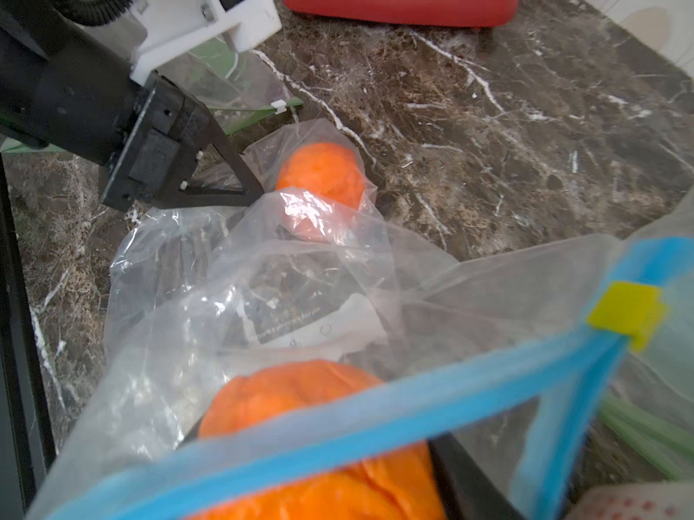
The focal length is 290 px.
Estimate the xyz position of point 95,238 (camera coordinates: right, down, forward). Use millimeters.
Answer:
(-241, -19, 254)

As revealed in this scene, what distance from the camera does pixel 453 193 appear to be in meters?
0.294

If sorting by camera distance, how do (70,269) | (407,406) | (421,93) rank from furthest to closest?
(421,93) > (70,269) > (407,406)

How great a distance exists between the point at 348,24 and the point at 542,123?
0.834ft

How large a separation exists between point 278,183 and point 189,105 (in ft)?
0.316

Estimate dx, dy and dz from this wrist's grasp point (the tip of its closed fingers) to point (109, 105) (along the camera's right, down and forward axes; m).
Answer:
(-0.110, -0.122, 0.039)

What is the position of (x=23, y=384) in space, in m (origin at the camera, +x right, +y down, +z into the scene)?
(-0.261, 0.094, 0.209)

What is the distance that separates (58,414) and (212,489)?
253 mm

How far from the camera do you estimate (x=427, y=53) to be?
0.358 metres

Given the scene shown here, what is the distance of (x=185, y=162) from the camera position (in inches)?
6.71

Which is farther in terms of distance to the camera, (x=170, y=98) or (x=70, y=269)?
(x=70, y=269)

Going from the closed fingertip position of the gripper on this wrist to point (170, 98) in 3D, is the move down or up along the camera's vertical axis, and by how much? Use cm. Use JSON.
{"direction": "up", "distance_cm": 12.2}

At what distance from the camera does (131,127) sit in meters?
0.141

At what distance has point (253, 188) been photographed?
221mm

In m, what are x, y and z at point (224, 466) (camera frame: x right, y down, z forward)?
(-0.030, 0.047, 0.068)

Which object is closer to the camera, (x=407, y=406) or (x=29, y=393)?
(x=407, y=406)

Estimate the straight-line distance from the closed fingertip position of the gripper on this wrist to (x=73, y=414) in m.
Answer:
0.242

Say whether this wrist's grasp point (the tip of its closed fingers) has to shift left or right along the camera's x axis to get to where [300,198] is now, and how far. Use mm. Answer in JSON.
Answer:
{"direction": "left", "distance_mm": 27}

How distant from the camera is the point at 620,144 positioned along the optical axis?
327 mm

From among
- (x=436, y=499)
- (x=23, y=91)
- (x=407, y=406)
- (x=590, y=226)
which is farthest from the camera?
(x=590, y=226)

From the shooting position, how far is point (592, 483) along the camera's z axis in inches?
8.64

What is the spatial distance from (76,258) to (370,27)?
16.16 inches

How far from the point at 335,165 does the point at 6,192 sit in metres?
0.346

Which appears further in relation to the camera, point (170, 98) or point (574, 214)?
point (574, 214)

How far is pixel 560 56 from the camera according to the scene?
0.367 metres

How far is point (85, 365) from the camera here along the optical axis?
219mm

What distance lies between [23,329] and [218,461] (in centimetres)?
29.1
